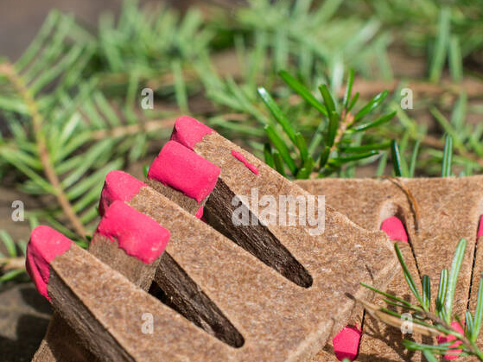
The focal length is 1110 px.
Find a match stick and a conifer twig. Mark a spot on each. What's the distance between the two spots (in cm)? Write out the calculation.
Match stick: pixel (60, 342), depth ≈ 21.9 cm
Conifer twig: pixel (42, 146), depth ≈ 28.1 cm
Gap across the image ≈ 4.8 cm
Depth gap = 28.1 - 21.9 = 6.2 cm
Straight-line distance = sqrt(gap across the image^2 + depth gap^2) = sqrt(4.8^2 + 6.2^2) = 7.8 cm
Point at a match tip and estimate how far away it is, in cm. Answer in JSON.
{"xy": [184, 170], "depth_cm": 22.1}
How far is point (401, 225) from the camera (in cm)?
23.4
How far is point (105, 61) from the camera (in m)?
0.338
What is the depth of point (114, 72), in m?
0.330
